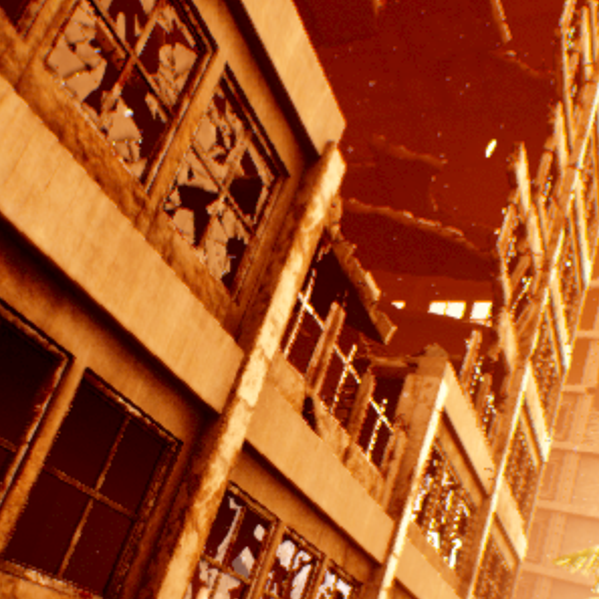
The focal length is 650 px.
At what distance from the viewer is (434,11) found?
1976cm

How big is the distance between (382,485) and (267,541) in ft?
10.2

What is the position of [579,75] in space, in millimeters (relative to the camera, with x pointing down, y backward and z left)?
(-5455, -19847, -6980)

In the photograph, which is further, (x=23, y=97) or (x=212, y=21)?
(x=212, y=21)

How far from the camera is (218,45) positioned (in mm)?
5958

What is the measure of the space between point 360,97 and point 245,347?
60.4 ft

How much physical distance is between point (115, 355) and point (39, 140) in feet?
5.25

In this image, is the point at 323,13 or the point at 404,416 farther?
the point at 323,13

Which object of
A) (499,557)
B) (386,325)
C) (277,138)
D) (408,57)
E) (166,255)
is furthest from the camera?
(408,57)

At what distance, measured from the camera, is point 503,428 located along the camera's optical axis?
15.3 meters

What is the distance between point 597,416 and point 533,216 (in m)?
20.8

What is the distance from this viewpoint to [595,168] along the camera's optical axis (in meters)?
22.7

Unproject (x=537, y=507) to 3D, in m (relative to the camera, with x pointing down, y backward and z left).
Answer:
(9.97, -31.44, -11.04)

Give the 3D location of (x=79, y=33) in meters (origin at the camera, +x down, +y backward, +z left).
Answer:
(-4.34, -11.41, 3.75)

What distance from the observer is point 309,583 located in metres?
7.82

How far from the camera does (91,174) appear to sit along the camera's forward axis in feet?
15.3

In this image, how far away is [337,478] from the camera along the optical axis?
7971mm

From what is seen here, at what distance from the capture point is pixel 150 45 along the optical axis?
50.1 feet

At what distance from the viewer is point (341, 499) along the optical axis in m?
8.10

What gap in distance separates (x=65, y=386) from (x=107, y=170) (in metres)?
1.60

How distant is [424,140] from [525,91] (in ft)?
12.4

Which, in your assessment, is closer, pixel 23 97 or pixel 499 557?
pixel 23 97

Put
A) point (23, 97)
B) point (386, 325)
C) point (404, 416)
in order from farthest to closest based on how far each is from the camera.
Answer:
1. point (404, 416)
2. point (386, 325)
3. point (23, 97)
